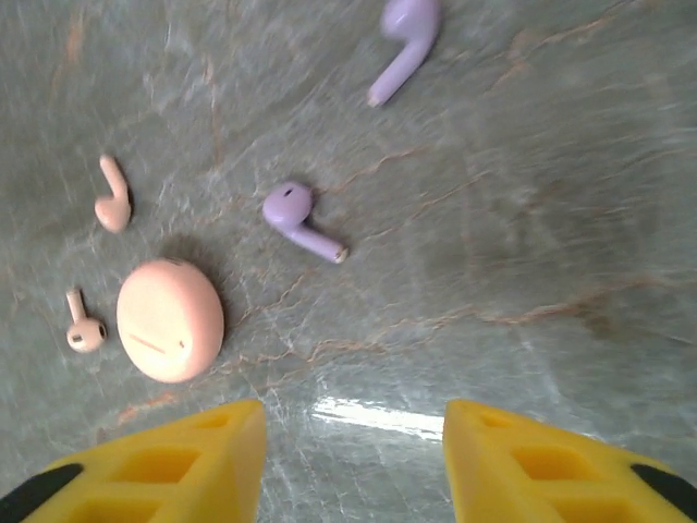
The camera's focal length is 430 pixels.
the surface at [364, 423] observed depth (inches): 5.9
the surface at [652, 278] depth estimate (inches): 4.1
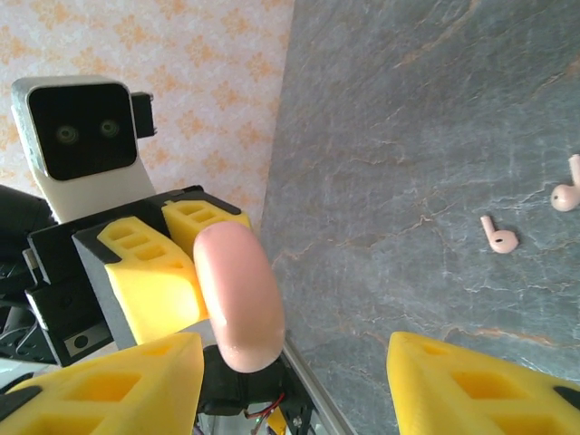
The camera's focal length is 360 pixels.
the surface at [168, 281] observed depth (inches): 4.6
the surface at [365, 65] depth estimate (inches): 16.6
